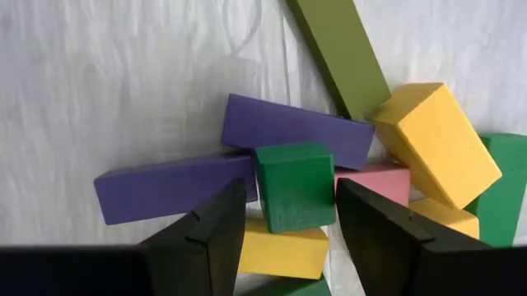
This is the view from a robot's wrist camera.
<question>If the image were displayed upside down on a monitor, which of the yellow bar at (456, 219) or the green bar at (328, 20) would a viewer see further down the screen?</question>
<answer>the green bar</answer>
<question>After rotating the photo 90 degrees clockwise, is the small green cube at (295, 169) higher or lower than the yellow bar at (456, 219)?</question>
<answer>higher</answer>
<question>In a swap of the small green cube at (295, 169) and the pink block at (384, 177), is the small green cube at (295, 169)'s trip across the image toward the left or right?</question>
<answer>right</answer>
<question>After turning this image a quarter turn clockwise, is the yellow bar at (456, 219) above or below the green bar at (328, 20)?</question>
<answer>below</answer>
